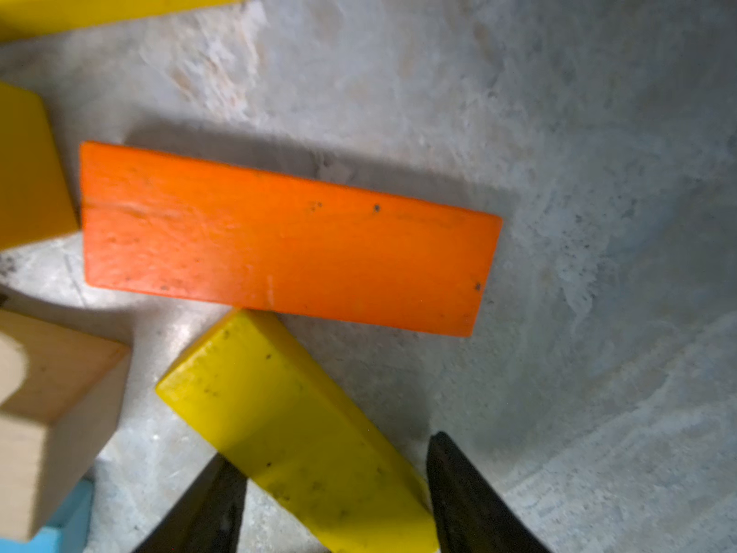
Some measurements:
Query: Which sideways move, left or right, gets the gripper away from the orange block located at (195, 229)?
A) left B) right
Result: B
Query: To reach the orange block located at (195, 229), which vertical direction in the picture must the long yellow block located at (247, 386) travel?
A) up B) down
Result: A
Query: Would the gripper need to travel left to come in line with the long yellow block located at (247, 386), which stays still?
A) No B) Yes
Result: B
